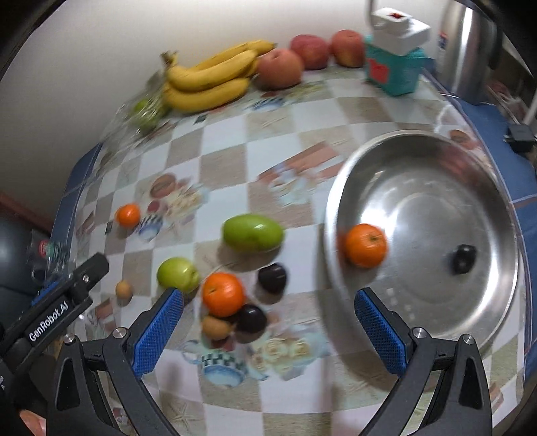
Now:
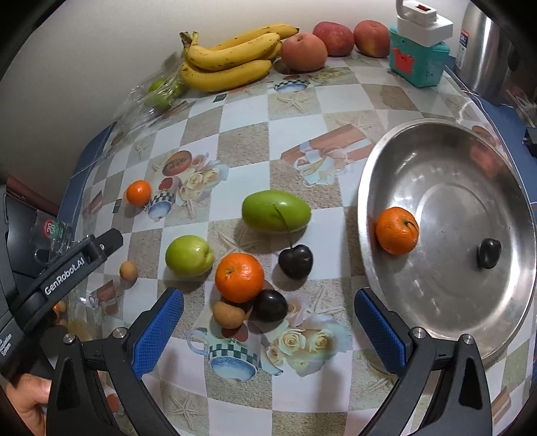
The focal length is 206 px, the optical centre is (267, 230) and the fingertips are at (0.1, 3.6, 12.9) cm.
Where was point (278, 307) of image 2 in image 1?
[259, 319]
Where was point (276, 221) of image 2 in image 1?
[253, 243]
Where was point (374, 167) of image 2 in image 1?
[345, 185]
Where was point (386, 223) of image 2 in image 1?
[355, 240]
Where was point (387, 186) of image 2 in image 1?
[358, 201]
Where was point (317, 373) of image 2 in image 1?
[299, 377]
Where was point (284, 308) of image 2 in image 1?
[264, 320]
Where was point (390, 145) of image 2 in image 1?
[361, 162]
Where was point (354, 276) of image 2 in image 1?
[328, 289]
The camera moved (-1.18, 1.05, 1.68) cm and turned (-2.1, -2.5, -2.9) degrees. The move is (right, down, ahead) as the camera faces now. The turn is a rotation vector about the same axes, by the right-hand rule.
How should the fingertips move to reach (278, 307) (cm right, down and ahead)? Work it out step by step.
Same point in image 1: (259, 319)
Lens distortion: too large to triangulate
Estimated depth: about 14.4 cm
Right of the camera: about 0.8 cm
Down from the camera: about 5.6 cm
From the fingertips = (right, down, depth) - fingertips = (0.8, 5.6, 14.4) - (0.1, 3.6, 12.9) = (0.7, 2.0, 1.5) cm
Between the fingers? no
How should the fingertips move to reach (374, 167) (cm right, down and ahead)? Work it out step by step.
Same point in image 1: (345, 185)
Lens distortion: too large to triangulate
Estimated depth: about 14.0 cm
Right of the camera: about 8.4 cm
Down from the camera: about -4.9 cm
From the fingertips = (right, down, depth) - fingertips = (8.4, -4.9, 14.0) - (0.1, 3.6, 12.9) = (8.3, -8.5, 1.1) cm
Between the fingers? no
